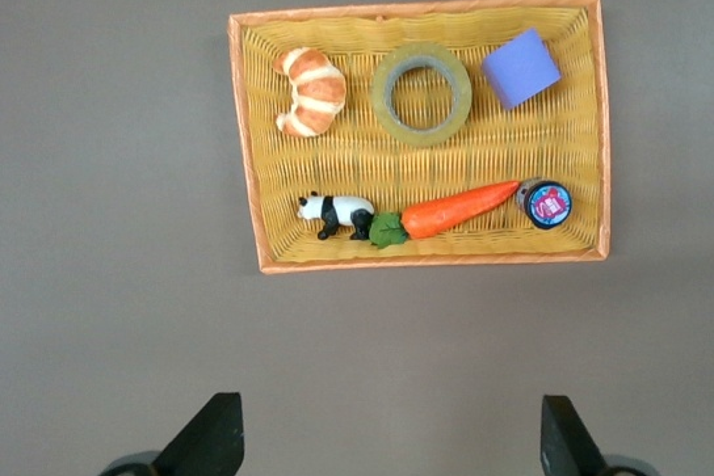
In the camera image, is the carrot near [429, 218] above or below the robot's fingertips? Above.
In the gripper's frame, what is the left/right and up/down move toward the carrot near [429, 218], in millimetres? Right by 16 mm, up by 42 mm.
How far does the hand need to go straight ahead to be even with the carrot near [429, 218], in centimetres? 43.6 cm.
